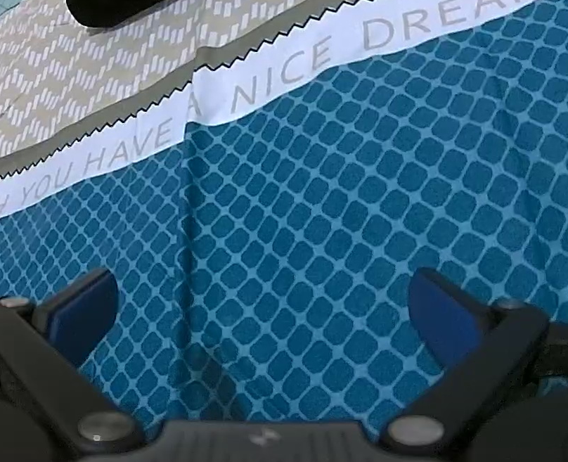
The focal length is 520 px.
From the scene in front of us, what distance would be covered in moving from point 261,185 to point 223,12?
0.448 feet

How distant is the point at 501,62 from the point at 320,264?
0.337 ft

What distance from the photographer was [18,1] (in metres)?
0.50

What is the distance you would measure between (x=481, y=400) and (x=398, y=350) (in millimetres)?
95

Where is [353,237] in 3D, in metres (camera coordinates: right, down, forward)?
(0.024, 0.002, 0.185)

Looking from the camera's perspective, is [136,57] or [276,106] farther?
[136,57]

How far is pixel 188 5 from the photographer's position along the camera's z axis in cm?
32.4

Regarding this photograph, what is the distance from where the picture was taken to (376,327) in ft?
0.54

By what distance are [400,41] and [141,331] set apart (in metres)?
0.17

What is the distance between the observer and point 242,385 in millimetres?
180

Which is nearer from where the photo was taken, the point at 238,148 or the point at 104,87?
the point at 238,148

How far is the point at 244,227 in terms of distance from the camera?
217 mm

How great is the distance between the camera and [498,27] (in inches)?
7.65

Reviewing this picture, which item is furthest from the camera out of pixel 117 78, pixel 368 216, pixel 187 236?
pixel 117 78

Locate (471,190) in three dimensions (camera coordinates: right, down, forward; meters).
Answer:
(0.063, -0.012, 0.170)

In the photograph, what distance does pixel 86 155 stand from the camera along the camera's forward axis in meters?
0.30

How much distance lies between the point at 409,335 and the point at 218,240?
9.3cm

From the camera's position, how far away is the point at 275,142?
22.4cm

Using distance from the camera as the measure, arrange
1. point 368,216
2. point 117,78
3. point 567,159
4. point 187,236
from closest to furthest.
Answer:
point 567,159 < point 368,216 < point 187,236 < point 117,78

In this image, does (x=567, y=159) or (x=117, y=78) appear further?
(x=117, y=78)

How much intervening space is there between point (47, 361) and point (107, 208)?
20.5 cm

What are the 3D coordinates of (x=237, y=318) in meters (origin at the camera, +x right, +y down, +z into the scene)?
(-0.017, 0.033, 0.196)

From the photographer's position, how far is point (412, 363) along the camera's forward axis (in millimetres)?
156
